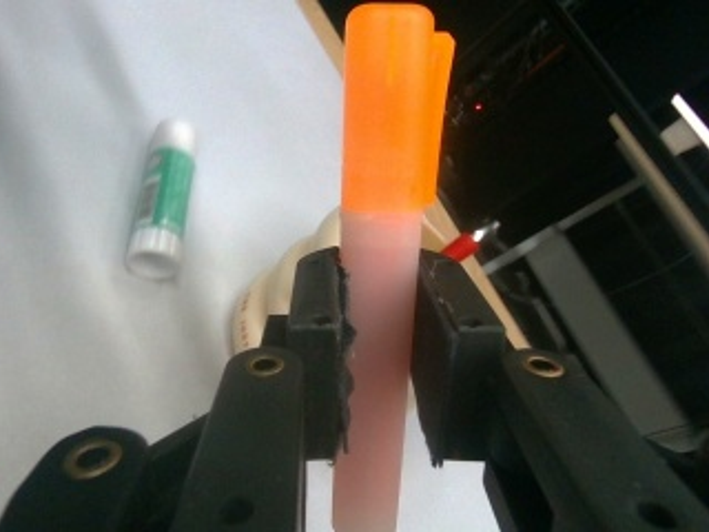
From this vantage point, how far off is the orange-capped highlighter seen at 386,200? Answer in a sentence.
That's 85 mm.
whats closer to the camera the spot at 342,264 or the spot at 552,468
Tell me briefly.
The spot at 552,468, I think.
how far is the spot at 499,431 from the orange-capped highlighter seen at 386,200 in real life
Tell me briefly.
~41 mm
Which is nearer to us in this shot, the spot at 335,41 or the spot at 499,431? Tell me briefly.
Looks like the spot at 499,431.
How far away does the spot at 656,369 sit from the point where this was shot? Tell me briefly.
1566 mm, roughly.
